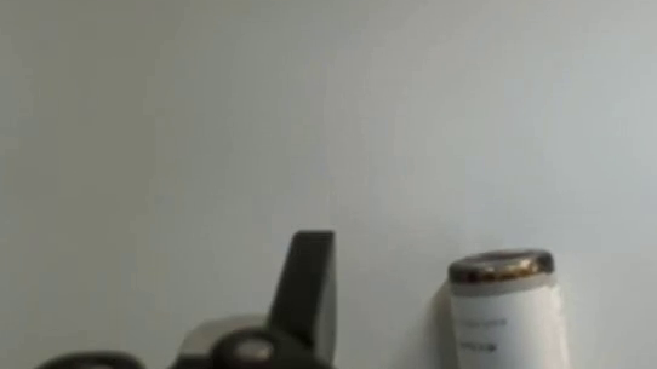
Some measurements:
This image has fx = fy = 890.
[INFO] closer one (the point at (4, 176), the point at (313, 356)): point at (313, 356)
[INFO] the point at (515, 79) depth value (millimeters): 203
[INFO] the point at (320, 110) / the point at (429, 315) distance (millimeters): 53
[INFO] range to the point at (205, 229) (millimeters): 205
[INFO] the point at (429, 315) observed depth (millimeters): 205
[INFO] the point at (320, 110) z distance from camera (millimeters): 204
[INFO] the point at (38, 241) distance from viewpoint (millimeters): 207
